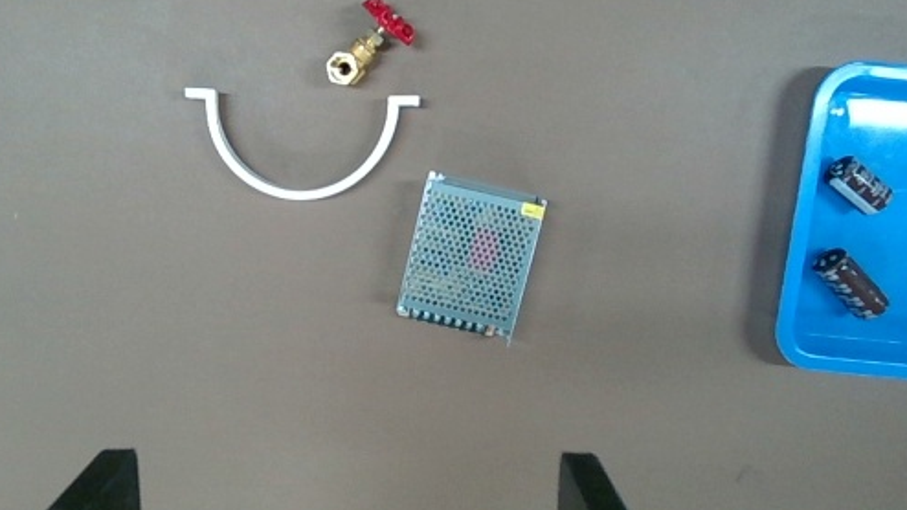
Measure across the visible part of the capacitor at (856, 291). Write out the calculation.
Physical size ≈ 7.0 cm
Edge pixels: (822, 253), (878, 315)
Size in pixels = √((878 - 822)² + (315 - 253)²) = 84 px
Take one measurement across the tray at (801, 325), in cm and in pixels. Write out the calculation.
Physical size ≈ 26.4 cm
Edge pixels: (873, 375), (899, 64)
Size in pixels = √((899 - 873)² + (375 - 64)²) = 312 px
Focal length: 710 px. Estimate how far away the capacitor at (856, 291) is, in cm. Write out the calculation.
Depth = focal length · physical size / size in pixels = 710 · 7.0 / 84 = 59.2 cm
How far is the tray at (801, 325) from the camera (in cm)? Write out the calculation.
Depth = focal length · physical size / size in pixels = 710 · 26.4 / 312 = 60.1 cm
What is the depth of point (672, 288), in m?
0.636
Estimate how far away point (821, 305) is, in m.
0.637
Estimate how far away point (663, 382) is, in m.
0.647
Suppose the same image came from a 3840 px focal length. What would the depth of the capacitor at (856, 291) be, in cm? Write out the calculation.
Depth = focal length · physical size / size in pixels = 3840 · 7.0 / 84 = 320.0 cm
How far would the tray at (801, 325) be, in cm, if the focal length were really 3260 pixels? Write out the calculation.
Depth = focal length · physical size / size in pixels = 3260 · 26.4 / 312 = 275.8 cm
